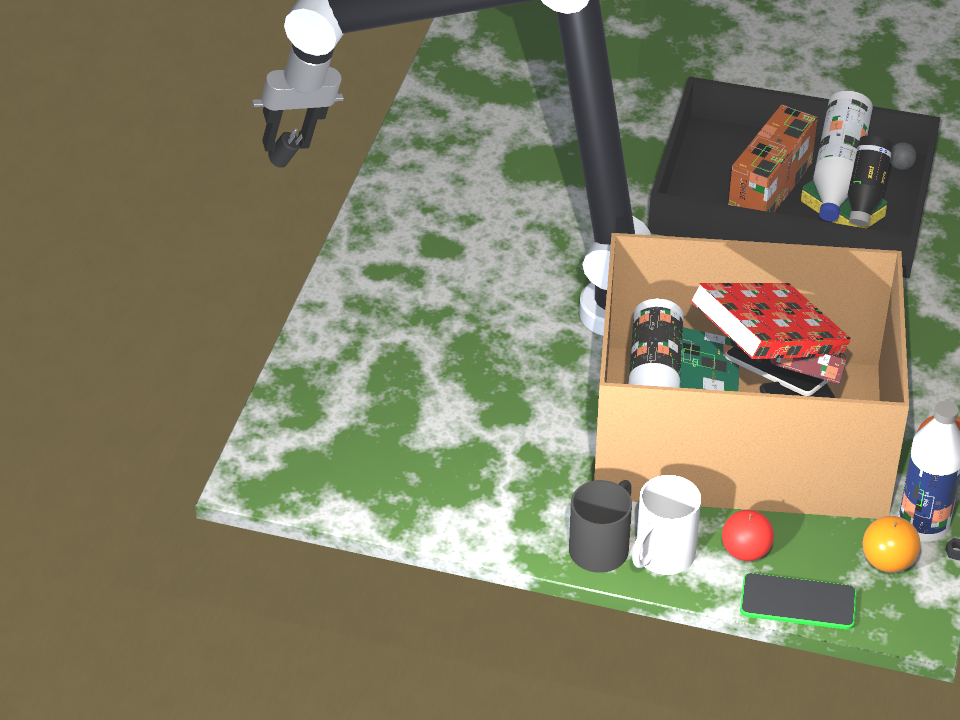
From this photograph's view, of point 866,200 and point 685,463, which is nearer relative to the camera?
point 685,463

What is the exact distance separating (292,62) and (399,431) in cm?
53.9

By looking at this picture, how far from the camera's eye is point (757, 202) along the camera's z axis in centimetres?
364.8

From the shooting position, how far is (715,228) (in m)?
3.624

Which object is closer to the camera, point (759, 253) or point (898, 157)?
point (759, 253)

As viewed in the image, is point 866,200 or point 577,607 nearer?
point 866,200

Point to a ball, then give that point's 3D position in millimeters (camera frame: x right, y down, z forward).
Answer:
(903, 156), at (660, -317, 3738)

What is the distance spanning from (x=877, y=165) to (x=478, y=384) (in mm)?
698

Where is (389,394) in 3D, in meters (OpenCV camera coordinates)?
(-0.129, 0.049, 3.417)

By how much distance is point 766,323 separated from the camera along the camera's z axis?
3.167 meters

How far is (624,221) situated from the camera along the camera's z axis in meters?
3.382

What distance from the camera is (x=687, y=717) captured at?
3770mm

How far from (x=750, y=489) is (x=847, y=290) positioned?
33.6 cm

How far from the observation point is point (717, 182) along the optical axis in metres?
3.745

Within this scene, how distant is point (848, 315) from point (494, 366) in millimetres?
510

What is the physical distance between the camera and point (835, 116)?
367.9cm

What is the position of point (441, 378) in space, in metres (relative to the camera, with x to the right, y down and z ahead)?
(-0.055, 0.027, 3.441)

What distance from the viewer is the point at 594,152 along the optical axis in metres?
3.296
